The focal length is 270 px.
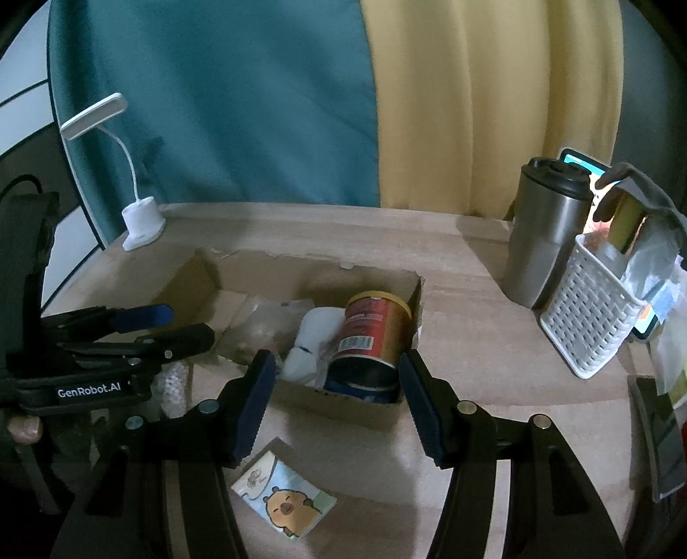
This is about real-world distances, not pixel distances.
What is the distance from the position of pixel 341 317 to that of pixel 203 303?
191 millimetres

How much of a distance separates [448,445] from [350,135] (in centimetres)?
44.3

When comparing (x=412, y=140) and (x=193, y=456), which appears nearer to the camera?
(x=193, y=456)

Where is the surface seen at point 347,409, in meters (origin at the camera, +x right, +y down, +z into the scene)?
(0.003, 0.090, 0.172)

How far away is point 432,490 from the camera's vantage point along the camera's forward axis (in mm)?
151

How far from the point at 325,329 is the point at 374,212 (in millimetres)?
306

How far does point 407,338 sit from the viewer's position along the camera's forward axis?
0.197 meters

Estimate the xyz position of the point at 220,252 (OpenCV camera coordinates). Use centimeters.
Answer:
(-14.3, -3.2, 29.0)

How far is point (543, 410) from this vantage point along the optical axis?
0.590ft

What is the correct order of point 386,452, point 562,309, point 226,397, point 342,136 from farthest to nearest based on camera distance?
point 342,136
point 562,309
point 386,452
point 226,397

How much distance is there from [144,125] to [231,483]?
2.210ft

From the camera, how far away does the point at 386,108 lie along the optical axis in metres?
0.348

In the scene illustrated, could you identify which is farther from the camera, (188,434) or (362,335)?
(362,335)

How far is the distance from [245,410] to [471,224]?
1.501 ft

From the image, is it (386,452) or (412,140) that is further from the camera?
(412,140)

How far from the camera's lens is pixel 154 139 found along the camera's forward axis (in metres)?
0.437

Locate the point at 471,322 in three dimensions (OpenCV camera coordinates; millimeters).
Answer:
(142, 47, 274)

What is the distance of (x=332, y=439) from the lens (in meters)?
0.193

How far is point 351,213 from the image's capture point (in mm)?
479

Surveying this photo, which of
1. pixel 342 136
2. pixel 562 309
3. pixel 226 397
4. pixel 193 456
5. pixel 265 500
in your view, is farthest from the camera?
pixel 342 136

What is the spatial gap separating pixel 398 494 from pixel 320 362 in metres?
0.128

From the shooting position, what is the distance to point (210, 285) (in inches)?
12.68

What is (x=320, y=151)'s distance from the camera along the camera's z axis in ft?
1.424
